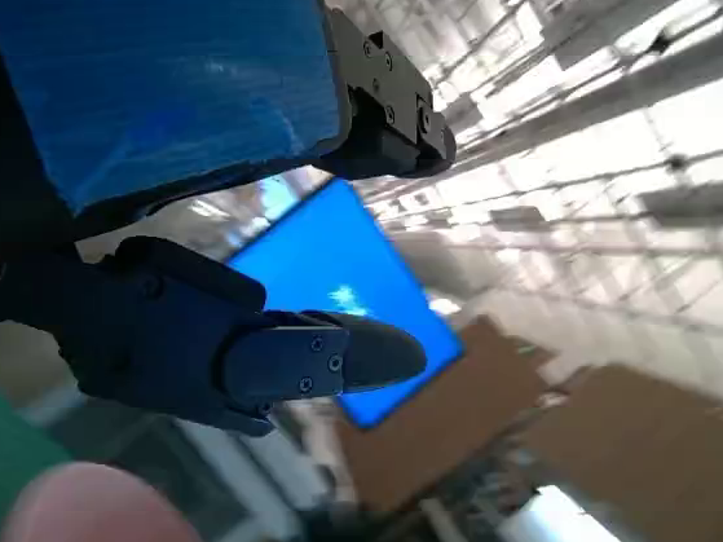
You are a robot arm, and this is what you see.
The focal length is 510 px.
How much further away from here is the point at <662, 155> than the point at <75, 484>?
The point at <662, 155> is 9 feet farther back.
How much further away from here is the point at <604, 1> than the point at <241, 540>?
The point at <604, 1> is 4 feet farther back.
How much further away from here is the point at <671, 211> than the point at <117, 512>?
The point at <671, 211> is 10 feet farther back.
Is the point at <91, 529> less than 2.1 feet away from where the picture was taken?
Yes
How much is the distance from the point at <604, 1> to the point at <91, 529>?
I'd say 10 feet.
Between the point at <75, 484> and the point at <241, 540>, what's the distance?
I get 4 feet.
